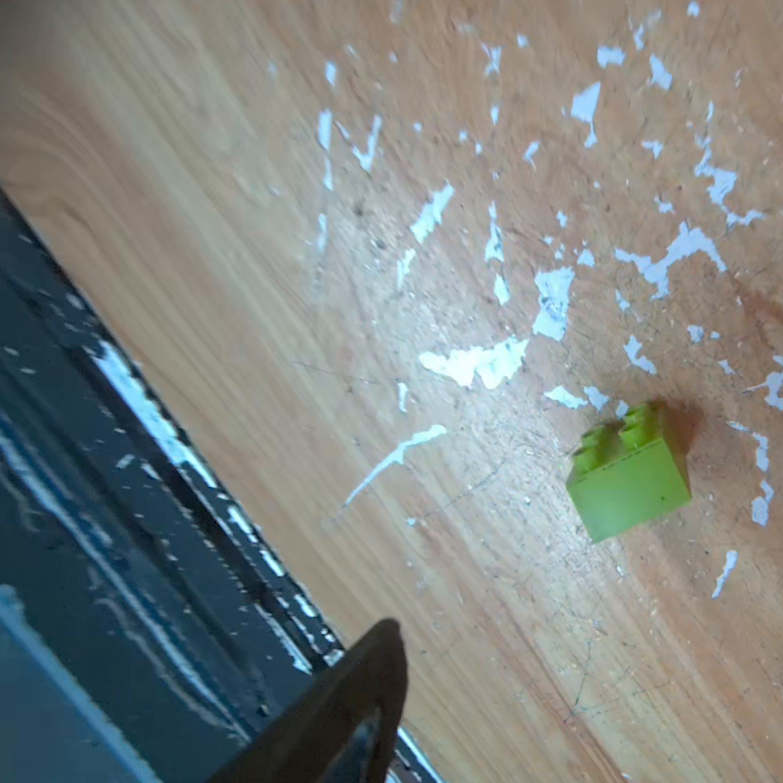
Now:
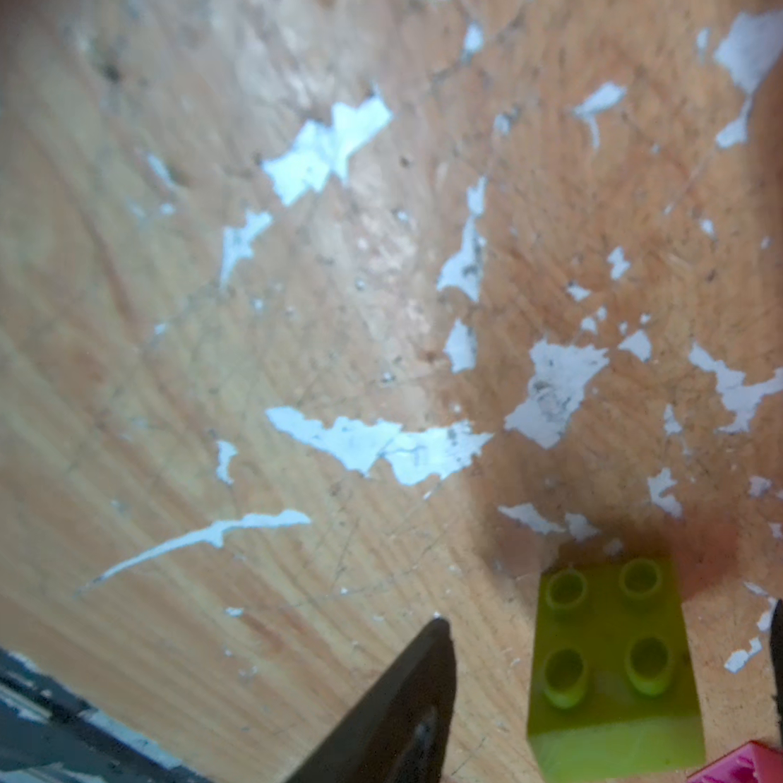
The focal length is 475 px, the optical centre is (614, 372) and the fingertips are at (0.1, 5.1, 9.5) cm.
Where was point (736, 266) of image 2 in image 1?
[618, 198]
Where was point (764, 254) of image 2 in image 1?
[629, 187]
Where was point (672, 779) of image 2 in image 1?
[771, 691]
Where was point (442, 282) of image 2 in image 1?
[486, 256]
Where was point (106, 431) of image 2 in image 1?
[351, 391]
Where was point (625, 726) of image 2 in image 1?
[621, 462]
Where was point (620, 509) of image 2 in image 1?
[615, 375]
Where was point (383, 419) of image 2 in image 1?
[473, 345]
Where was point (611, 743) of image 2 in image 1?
[615, 479]
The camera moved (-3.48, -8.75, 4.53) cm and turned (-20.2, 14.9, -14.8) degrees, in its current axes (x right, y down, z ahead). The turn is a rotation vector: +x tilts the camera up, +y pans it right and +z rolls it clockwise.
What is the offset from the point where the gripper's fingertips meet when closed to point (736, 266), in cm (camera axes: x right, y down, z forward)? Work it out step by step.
In image 1: (618, 198)
Lens distortion: small
With the camera's turn undone = (618, 198) rotated by (20.2, -14.9, 14.8) degrees = (561, -46)
Shift in y = -46 - 266 = -312 px
Pixels from centre = -46 - 372 = -418 px
Depth = (focal length × move down - pixels from centre × move ahead) / shift = (475 × (-8.75) - (-418) × 4.53) / (-312) = (-4156.25 - (-1893.54)) / (-312) = -2262.71 / (-312) = 7.3 cm
Right of the camera = (x - centre x) × depth / focal length = (736 - 614) × 7.3 / 475 = 1.9 cm
Down from the camera = (y - centre y) × depth / focal length = (266 - 372) × 7.3 / 475 = -1.6 cm
Offset = (right, down, depth) - fingertips = (1.9, -1.6, 7.3) - (0.1, 5.1, 9.5) = (1.8, -6.7, -2.2) cm
If I closed now, would that point be between the fingertips? no
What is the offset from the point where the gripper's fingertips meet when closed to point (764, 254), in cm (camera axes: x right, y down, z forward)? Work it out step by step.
In image 1: (629, 187)
Lens distortion: small
With the camera's turn undone = (629, 187) rotated by (20.2, -14.9, 14.8) degrees = (578, -56)
Shift in y = -56 - 254 = -310 px
Pixels from centre = -56 - 372 = -428 px
Depth = (focal length × move down - pixels from centre × move ahead) / shift = (475 × (-8.75) - (-428) × 4.53) / (-310) = (-4156.25 - (-1938.84)) / (-310) = -2217.41 / (-310) = 7.2 cm
Right of the camera = (x - centre x) × depth / focal length = (764 - 614) × 7.2 / 475 = 2.3 cm
Down from the camera = (y - centre y) × depth / focal length = (254 - 372) × 7.2 / 475 = -1.8 cm
Offset = (right, down, depth) - fingertips = (2.3, -1.8, 7.2) - (0.1, 5.1, 9.5) = (2.2, -6.9, -2.3) cm
If I closed now, would that point be between the fingertips? no
